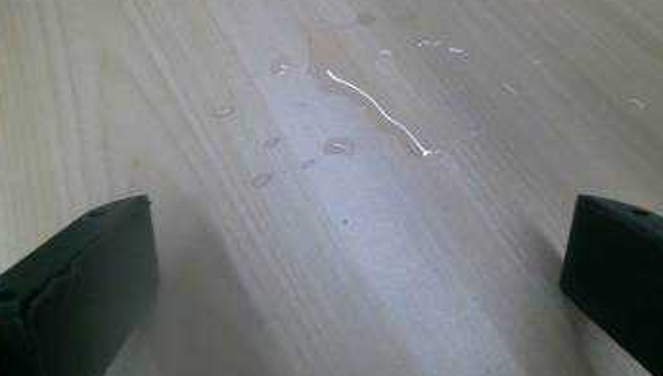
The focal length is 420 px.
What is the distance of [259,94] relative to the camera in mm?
120

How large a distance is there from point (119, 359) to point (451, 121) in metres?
0.101

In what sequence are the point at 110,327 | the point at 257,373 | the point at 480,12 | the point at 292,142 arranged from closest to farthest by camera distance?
the point at 110,327 → the point at 257,373 → the point at 292,142 → the point at 480,12

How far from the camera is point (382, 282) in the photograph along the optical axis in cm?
9.7

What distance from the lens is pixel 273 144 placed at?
11.3 centimetres

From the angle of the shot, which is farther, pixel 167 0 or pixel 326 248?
pixel 167 0

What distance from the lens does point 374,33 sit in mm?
132

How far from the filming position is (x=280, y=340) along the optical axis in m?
0.091

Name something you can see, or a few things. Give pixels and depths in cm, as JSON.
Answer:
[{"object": "spill", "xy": [366, 112], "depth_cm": 11.8}]

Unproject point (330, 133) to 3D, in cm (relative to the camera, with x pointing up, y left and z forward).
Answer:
(1.5, 0.0, 11.5)

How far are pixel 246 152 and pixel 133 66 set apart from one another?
0.048 meters

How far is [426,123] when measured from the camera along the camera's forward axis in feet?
0.384

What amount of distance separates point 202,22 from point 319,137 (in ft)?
0.192

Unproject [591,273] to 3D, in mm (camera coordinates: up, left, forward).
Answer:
(-16, -49, 79)

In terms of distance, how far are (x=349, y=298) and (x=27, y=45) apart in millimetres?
127

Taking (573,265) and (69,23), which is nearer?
(573,265)

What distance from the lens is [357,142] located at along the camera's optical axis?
0.114m

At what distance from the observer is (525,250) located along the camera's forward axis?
10.1 cm
